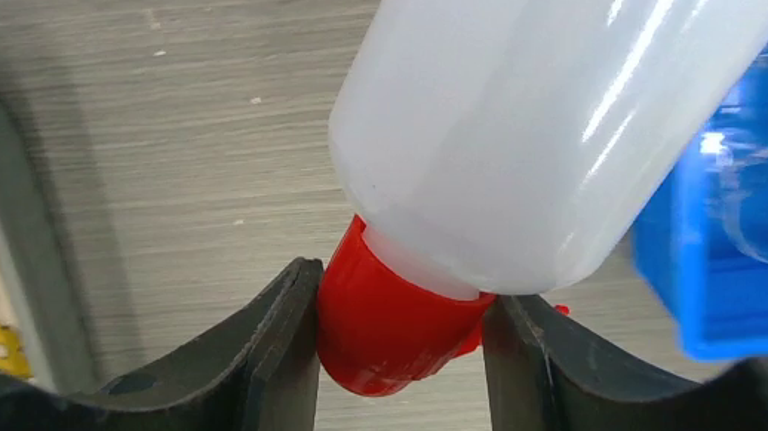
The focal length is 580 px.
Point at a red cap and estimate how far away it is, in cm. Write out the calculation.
Pixel: (389, 331)
Opposite edges: (320, 284), (450, 359)
Size in pixels = √((450 − 320)² + (359 − 284)²) = 150 px
True size ≈ 3.4 cm
Distance = focal length × true size ÷ size in pixels = 580 × 3.4 ÷ 150 = 13.1 cm
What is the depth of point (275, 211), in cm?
33.7
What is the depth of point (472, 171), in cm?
9.8
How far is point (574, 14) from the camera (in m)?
0.087
